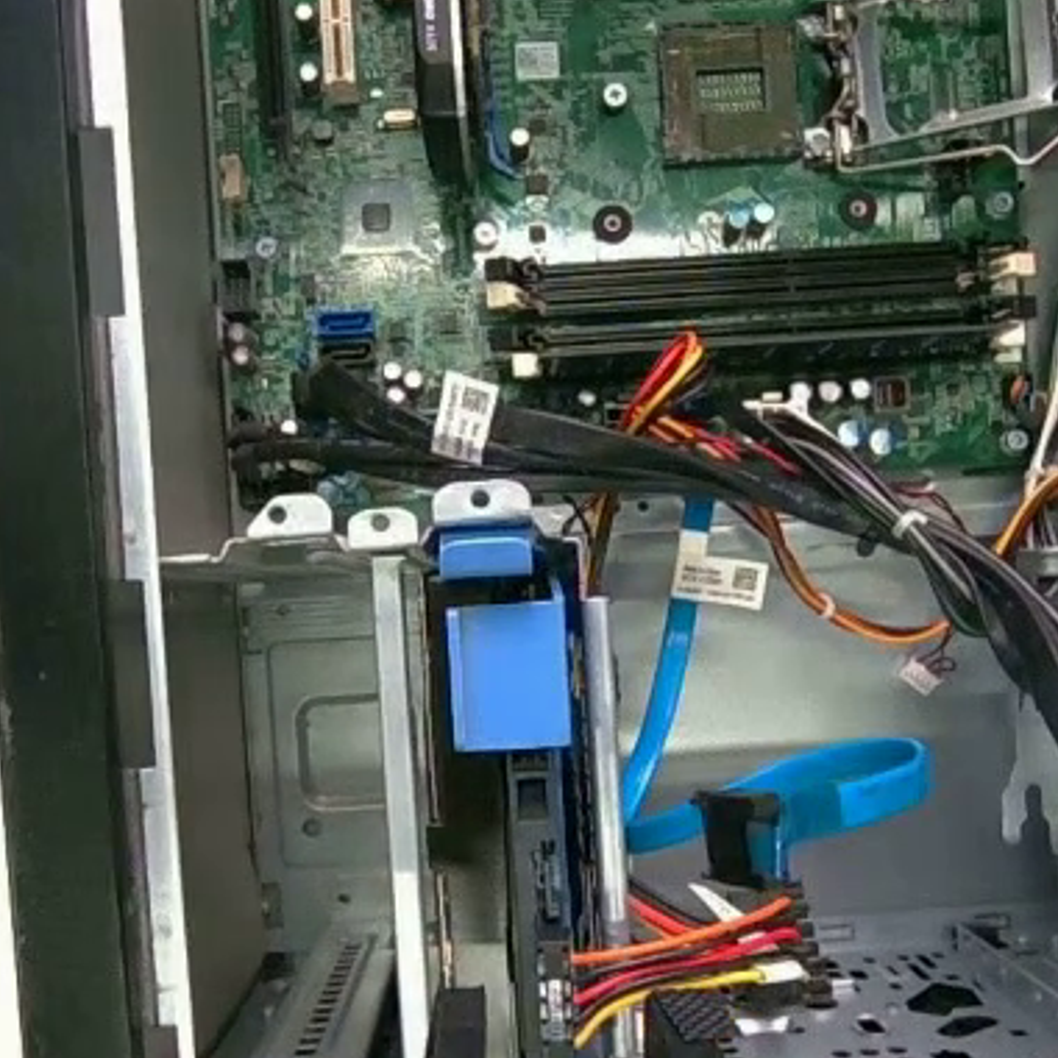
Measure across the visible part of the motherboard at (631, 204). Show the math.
Physical size ≈ 24.3 cm
Endpoints: (215, 204), (1017, 204)
Size in the image = 1017 - 215 = 802 px
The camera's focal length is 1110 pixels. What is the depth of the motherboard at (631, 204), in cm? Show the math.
Distance from the camera = focal length · physical size / size in the image = 1110 · 24.3 / 802 = 33.6 cm
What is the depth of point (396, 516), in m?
0.195
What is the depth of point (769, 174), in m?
0.334
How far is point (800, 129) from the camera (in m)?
0.333
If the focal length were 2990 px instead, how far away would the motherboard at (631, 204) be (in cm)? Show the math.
Distance from the camera = focal length · physical size / size in the image = 2990 · 24.3 / 802 = 90.6 cm
